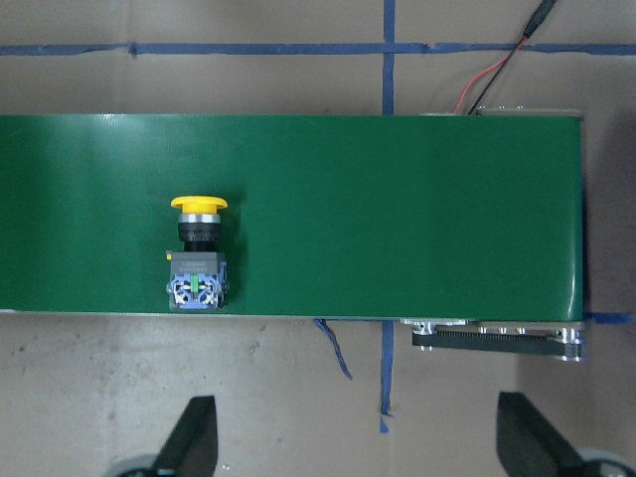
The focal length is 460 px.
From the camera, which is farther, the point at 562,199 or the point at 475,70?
the point at 475,70

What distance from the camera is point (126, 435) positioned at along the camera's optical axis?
0.411 metres

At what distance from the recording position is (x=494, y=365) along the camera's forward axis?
40.6 centimetres

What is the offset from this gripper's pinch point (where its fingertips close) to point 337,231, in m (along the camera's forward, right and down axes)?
(0.185, 0.001, -0.063)

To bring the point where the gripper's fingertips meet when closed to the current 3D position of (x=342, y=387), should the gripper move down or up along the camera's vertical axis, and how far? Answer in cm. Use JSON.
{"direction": "down", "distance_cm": 7.4}

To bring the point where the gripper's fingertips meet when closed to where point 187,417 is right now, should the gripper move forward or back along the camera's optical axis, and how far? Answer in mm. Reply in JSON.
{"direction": "back", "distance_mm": 31}

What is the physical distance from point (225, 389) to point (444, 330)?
0.198 metres

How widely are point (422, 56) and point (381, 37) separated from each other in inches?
1.63

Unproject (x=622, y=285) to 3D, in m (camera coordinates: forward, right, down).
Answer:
(0.406, 0.267, 0.042)

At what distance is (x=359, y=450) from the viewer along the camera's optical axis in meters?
0.406

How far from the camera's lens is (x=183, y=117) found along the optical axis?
0.351 m

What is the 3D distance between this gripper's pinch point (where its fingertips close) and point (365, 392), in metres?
0.262

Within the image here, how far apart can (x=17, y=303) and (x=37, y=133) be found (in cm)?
13.0

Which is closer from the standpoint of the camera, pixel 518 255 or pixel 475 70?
pixel 518 255

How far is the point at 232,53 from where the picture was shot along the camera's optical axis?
1.383ft

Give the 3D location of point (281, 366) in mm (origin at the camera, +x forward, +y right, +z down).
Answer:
(411, -34, 113)

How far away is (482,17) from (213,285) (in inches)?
13.17

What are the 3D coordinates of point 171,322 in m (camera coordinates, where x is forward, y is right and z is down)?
(0.415, -0.133, 0.075)

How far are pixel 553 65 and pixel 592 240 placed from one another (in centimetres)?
16.1

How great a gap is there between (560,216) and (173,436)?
317 mm

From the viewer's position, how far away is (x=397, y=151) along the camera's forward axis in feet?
1.133

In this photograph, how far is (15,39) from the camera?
1.397 feet

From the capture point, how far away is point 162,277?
347 mm

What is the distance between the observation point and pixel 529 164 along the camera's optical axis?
0.343 m

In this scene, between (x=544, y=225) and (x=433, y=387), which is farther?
(x=433, y=387)
